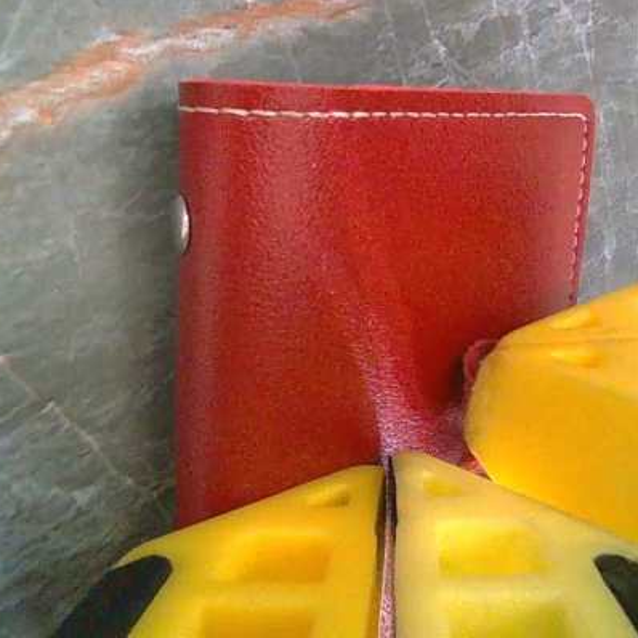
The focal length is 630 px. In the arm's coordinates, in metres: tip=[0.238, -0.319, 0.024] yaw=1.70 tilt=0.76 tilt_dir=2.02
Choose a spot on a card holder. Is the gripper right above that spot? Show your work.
Card holder: at (353, 286)
Where the gripper would land: (328, 451)
Error right in the image: about -0.005 m (as if seen from straight overhead; perspective puts the point's pixel right of the landing spot)
Error up in the image: about 0.033 m
Image right, in the arm's axes = (cos(yaw), sin(yaw)) = (cos(1.70), sin(1.70)) = (-0.129, 0.992)
Image up, in the arm's axes = (-sin(yaw), cos(yaw)) = (-0.992, -0.129)
Move = error right * image right + error up * image up = -0.005 * (-0.129, 0.992) + 0.033 * (-0.992, -0.129) = (-0.032, -0.009) m
Goal = tip + move = (0.238, -0.319) + (-0.032, -0.009) = (0.206, -0.328) m
Length of the move = sqrt((-0.032)^2 + (-0.009)^2) = 0.033 m
Lined up (within 0.02 m)? 0.033 >= 0.02, so no
